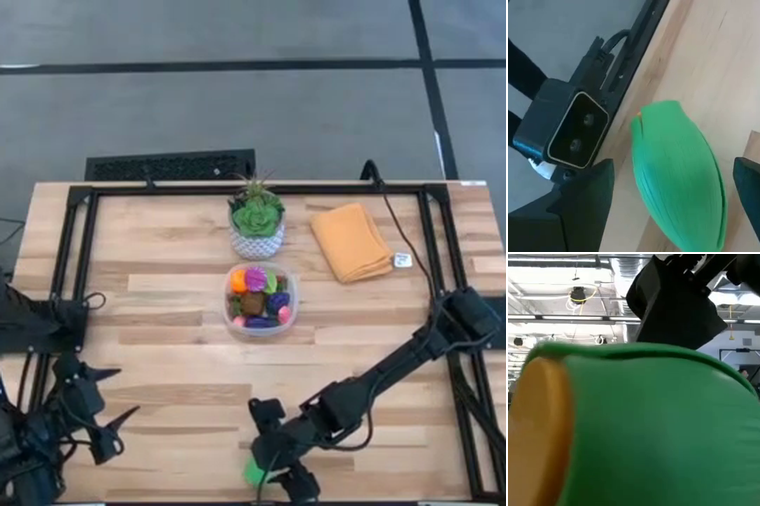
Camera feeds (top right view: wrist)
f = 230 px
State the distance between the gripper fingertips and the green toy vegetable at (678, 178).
Estimated at 0.3 in.

